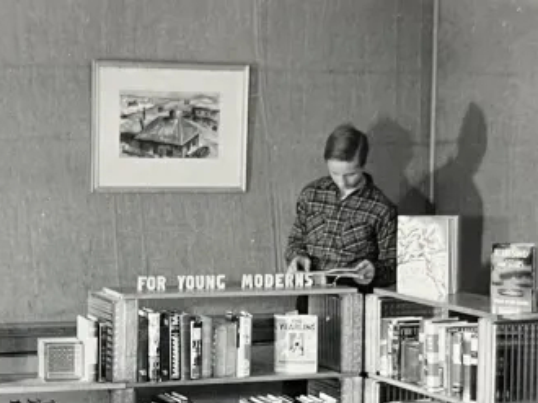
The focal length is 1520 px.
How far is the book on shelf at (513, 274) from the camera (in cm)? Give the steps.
Edge pixels: (513, 242), (513, 315)
Real size ≈ 29.9 cm
Size in the image = 315 − 242 = 73 px
Distance = focal length × real size / size in the image = 1520 × 29.9 / 73 = 622.6 cm
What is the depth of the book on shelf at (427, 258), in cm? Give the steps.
Edge pixels: (427, 215), (427, 300)
Real size ≈ 38.4 cm
Size in the image = 300 − 215 = 85 px
Distance = focal length × real size / size in the image = 1520 × 38.4 / 85 = 686.7 cm
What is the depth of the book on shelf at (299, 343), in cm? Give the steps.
Edge pixels: (295, 313), (295, 374)
Real size ≈ 29.2 cm
Size in the image = 374 − 313 = 61 px
Distance = focal length × real size / size in the image = 1520 × 29.2 / 61 = 727.6 cm
